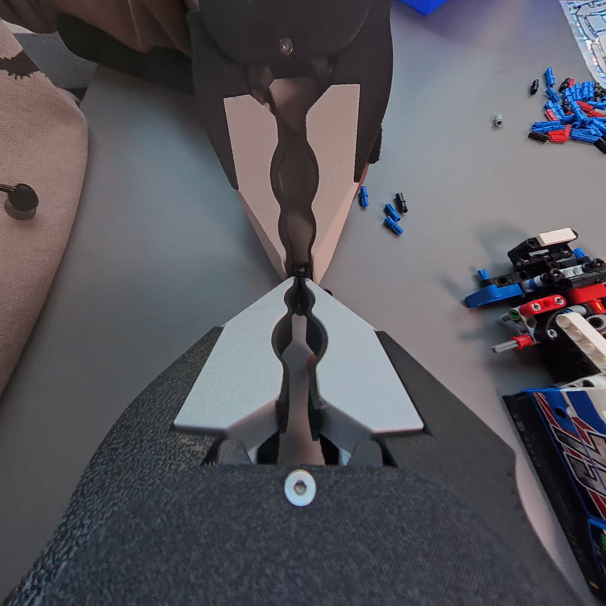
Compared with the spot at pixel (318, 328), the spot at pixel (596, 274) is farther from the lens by 5.4 cm.
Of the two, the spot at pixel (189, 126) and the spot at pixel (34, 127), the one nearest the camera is the spot at pixel (34, 127).
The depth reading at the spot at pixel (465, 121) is 23.7 cm.
